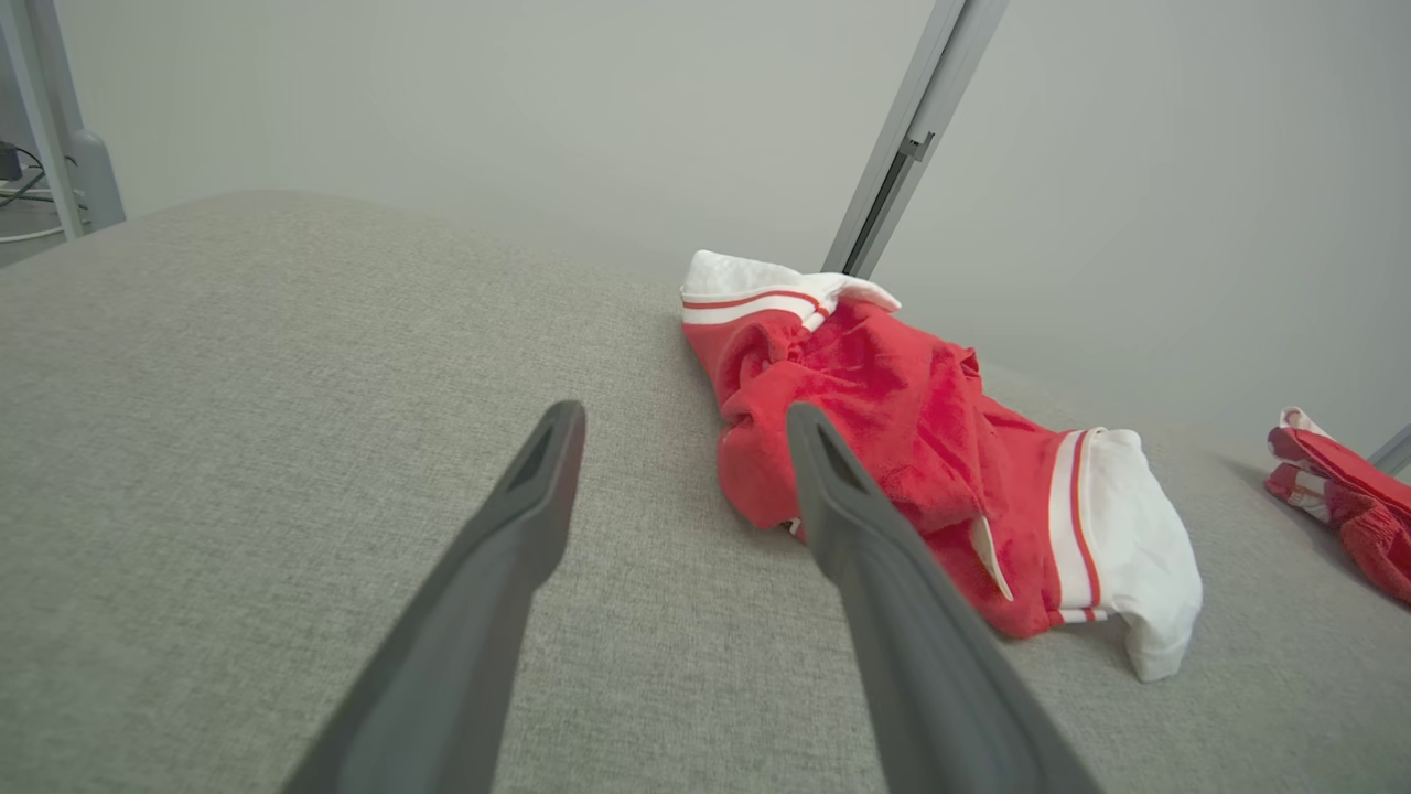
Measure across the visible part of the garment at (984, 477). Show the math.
Real size ≈ 25.4 cm
Opposite edges: (697, 354), (1196, 568)
Size in pixels = √((1196 - 697)² + (568 - 354)²) = 543 px
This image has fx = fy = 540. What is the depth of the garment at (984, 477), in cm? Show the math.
Distance = focal length × real size / size in pixels = 540 × 25.4 / 543 = 25.3 cm
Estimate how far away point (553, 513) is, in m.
0.08
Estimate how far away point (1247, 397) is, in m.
0.84
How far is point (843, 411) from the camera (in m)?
0.20
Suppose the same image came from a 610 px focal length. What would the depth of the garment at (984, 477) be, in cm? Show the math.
Distance = focal length × real size / size in pixels = 610 × 25.4 / 543 = 28.5 cm
